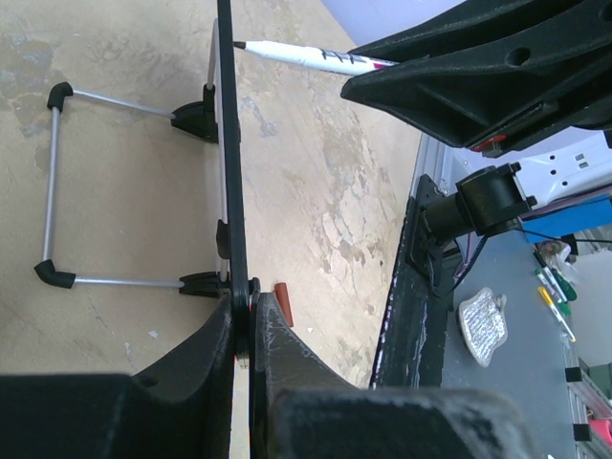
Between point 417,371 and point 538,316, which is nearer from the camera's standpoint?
point 417,371

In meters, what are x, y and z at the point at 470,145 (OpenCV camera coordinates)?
(0.094, -0.048, 0.243)

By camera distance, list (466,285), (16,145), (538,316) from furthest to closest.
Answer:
(538,316), (466,285), (16,145)

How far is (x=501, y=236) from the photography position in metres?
0.870

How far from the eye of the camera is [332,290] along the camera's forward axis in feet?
1.484

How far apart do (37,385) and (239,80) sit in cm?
47.6

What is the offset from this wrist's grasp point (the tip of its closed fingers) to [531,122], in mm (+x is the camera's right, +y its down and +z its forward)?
(136, -82, 76)

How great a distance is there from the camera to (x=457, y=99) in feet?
0.719

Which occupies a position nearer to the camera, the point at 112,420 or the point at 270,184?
the point at 112,420

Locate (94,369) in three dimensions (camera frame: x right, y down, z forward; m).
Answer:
(-0.139, 0.092, 0.257)

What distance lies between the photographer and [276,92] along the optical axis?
512 millimetres

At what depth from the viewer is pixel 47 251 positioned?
10.22 inches

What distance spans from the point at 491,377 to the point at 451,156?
0.432m

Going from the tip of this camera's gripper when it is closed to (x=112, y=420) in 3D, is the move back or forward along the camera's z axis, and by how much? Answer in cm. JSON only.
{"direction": "back", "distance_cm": 11.6}

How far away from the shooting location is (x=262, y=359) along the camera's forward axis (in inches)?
3.43

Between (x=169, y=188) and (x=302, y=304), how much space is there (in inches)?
6.76

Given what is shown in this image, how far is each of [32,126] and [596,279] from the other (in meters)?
1.499

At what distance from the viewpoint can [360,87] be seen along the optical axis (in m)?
0.213

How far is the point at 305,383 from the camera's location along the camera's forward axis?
0.243 ft

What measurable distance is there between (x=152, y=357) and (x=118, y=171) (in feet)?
0.485

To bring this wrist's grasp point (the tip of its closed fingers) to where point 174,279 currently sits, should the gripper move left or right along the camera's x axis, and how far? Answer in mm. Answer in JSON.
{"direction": "left", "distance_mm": 86}

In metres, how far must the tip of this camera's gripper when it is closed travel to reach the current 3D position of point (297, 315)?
0.264

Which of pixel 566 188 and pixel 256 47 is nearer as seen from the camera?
pixel 256 47

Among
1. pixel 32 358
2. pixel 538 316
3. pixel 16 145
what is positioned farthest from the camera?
pixel 538 316

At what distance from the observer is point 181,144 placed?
374 millimetres

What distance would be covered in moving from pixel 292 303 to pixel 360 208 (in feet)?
0.647

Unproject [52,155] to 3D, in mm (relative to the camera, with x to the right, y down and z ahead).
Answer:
(-186, -54, 285)
